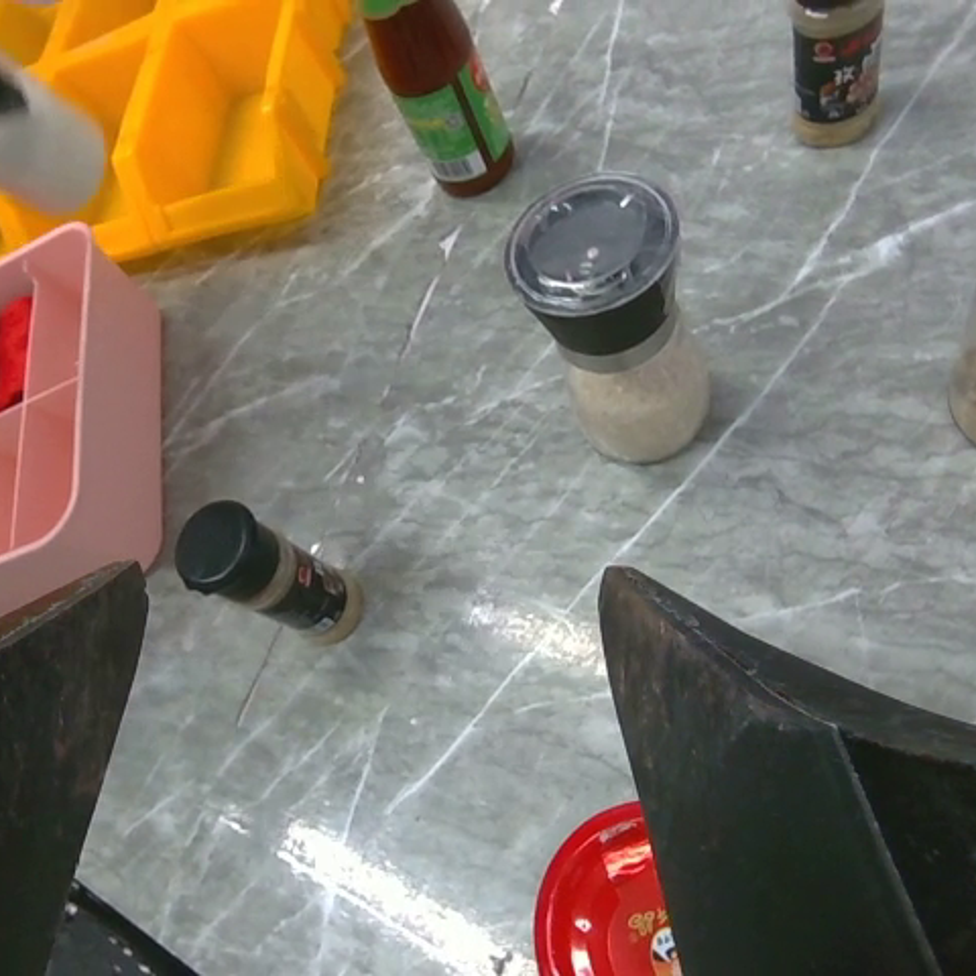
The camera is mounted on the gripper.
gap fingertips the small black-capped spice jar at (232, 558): 7 in
